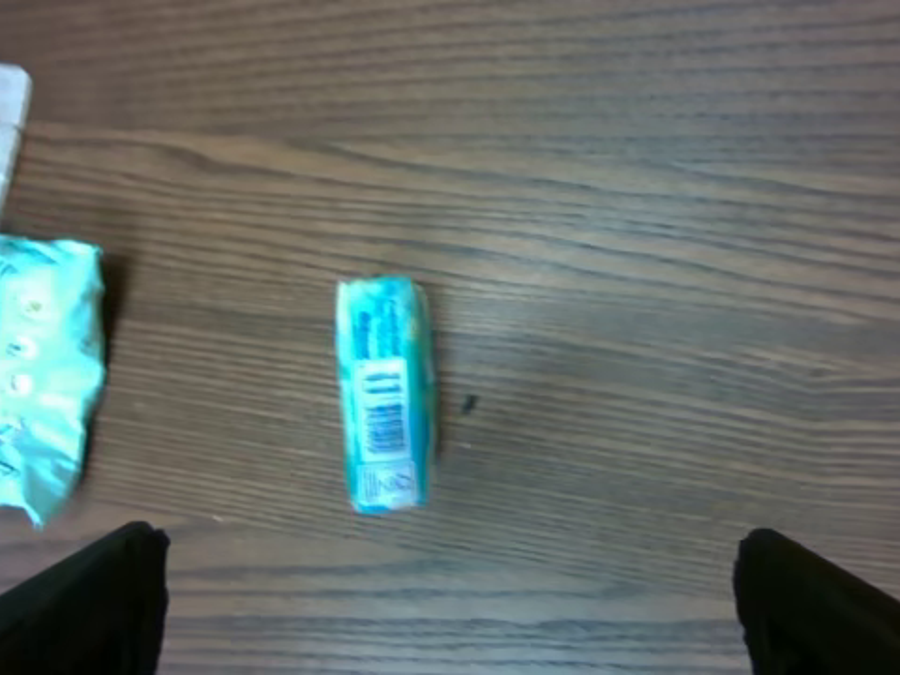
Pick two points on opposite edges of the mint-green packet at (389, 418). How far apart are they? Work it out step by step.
Real size ≈ 7.4 cm
Edges: (378, 278), (397, 509)
Size in the image = sqrt((397 - 378)^2 + (509 - 278)^2) = 232 px
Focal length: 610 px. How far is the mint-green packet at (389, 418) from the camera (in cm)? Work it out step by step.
Depth = focal length * real size / size in the image = 610 * 7.4 / 232 = 19.5 cm
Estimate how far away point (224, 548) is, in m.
0.26
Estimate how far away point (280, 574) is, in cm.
25.2
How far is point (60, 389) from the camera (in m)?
0.25
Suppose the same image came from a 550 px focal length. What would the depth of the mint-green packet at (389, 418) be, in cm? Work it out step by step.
Depth = focal length * real size / size in the image = 550 * 7.4 / 232 = 17.5 cm
